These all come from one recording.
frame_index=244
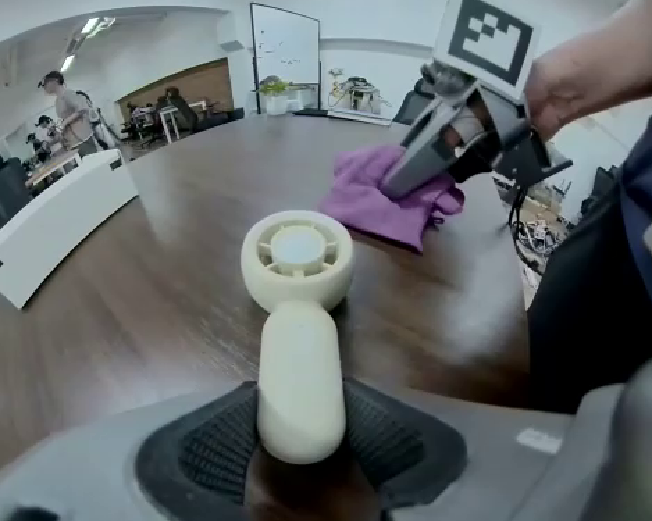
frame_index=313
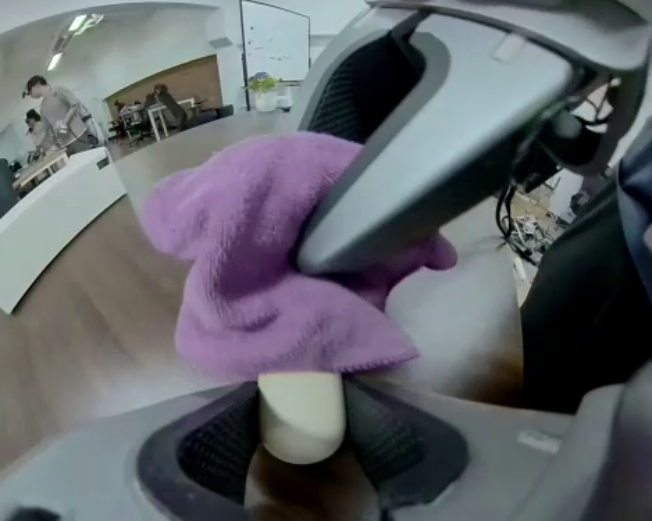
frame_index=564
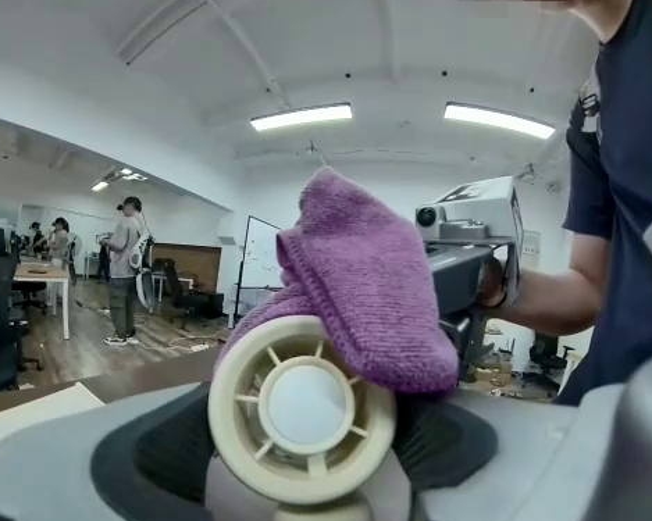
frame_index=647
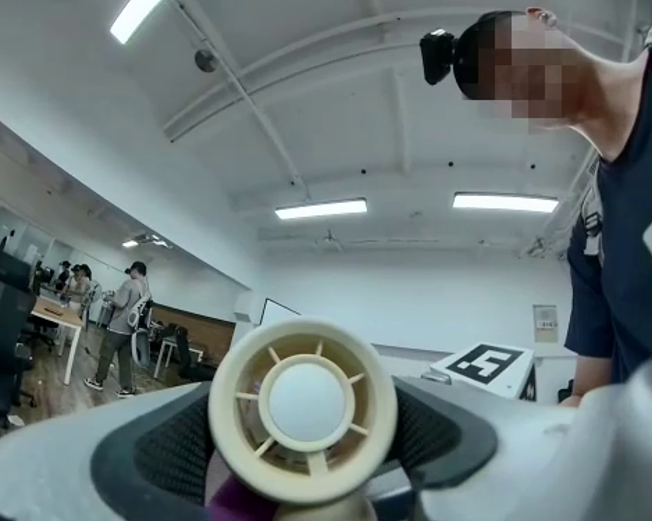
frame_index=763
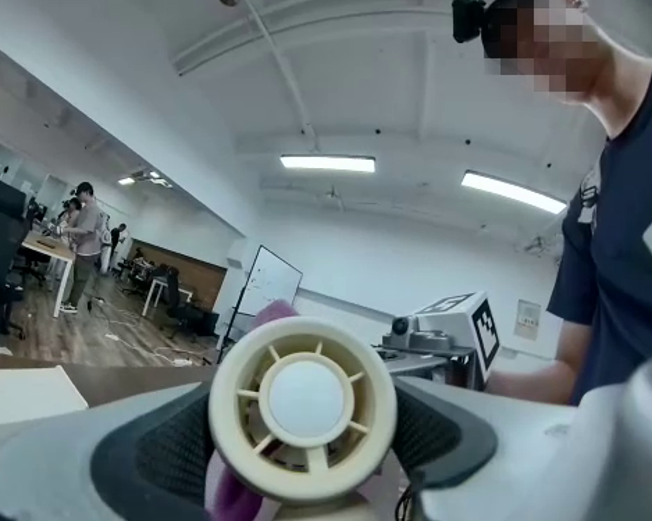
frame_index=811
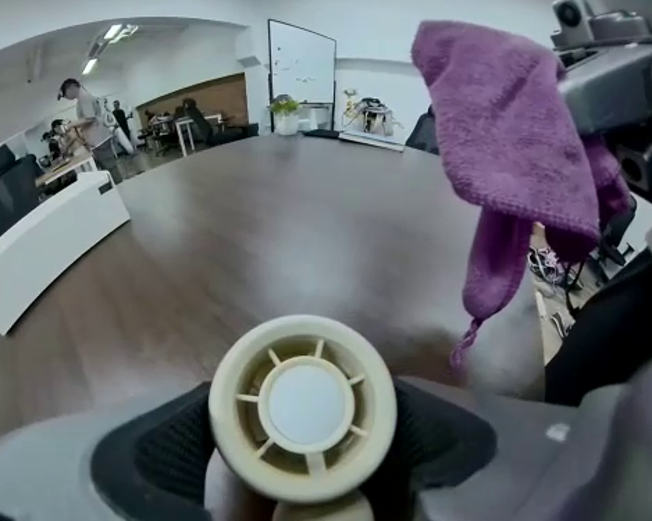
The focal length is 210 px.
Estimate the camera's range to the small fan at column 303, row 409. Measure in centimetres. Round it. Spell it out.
six centimetres
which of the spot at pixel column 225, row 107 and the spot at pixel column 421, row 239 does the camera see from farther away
the spot at pixel column 225, row 107
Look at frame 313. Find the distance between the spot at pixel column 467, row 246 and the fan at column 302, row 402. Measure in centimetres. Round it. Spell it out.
twenty-three centimetres
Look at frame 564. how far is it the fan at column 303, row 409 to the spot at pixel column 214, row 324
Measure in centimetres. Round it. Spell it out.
three hundred seventy-two centimetres
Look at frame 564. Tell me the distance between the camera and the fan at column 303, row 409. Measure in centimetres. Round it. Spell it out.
six centimetres
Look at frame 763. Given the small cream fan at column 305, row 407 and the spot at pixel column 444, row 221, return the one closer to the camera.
the small cream fan at column 305, row 407
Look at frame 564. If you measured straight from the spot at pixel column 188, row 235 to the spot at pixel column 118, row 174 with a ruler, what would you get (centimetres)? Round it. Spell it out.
two hundred nineteen centimetres
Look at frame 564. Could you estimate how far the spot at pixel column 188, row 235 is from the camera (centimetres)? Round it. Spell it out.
four hundred twenty-one centimetres
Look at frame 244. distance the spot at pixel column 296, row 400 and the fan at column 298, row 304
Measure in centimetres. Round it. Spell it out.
five centimetres
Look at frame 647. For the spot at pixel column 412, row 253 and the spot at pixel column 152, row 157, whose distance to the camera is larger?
the spot at pixel column 412, row 253
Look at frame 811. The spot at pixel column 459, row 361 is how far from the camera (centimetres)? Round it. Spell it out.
thirteen centimetres
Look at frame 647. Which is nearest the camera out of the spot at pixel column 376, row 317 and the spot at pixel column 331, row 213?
the spot at pixel column 331, row 213
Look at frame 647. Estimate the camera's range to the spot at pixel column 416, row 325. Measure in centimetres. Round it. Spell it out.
three hundred three centimetres
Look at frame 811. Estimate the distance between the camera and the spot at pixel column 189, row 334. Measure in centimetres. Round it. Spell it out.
thirteen centimetres
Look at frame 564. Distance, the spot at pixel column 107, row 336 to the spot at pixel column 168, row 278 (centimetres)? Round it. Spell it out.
one hundred thirty-four centimetres
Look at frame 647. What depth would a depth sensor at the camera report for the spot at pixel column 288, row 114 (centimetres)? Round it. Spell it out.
two hundred nineteen centimetres
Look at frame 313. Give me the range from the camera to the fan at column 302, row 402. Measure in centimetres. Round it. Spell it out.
six centimetres
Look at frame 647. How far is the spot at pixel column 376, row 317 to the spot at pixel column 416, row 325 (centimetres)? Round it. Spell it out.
sixty-three centimetres
